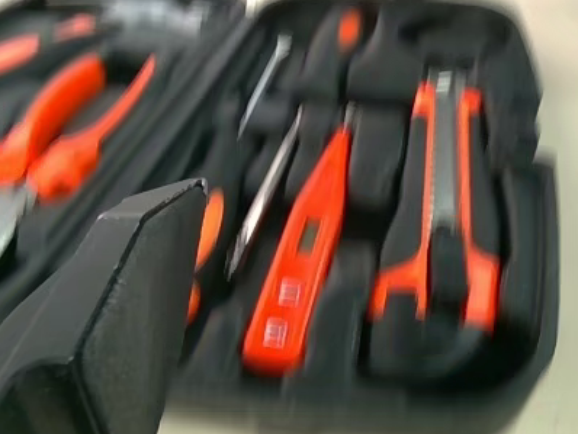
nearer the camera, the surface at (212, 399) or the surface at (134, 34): The surface at (212, 399)
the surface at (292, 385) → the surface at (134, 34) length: 23 centimetres
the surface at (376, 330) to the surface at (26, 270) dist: 11 centimetres
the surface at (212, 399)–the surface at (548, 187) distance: 13 centimetres
